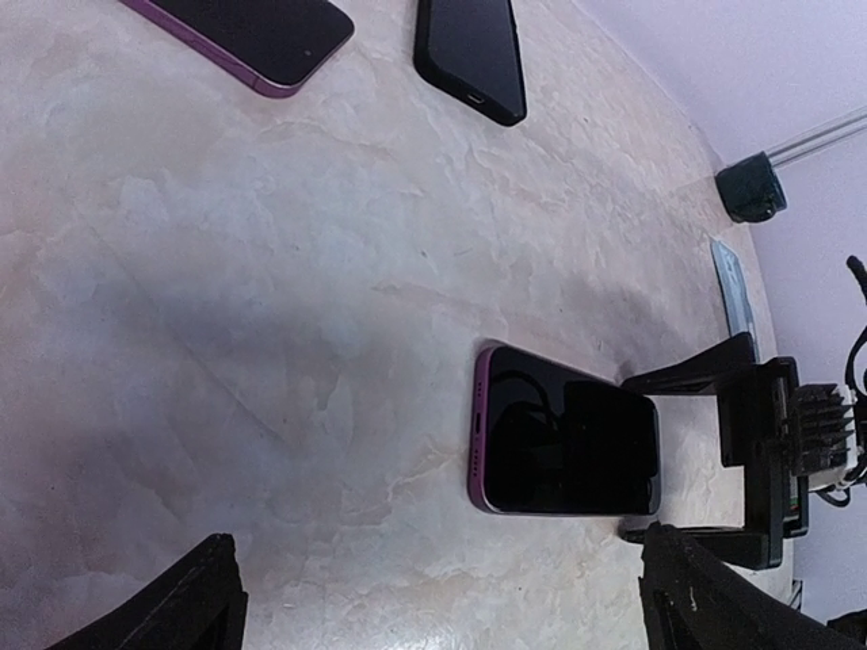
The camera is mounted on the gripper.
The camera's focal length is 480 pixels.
### What's the distance from the claw tips to the black phone case at column 443, row 80 in centimeters? No need to be exact.
22 centimetres

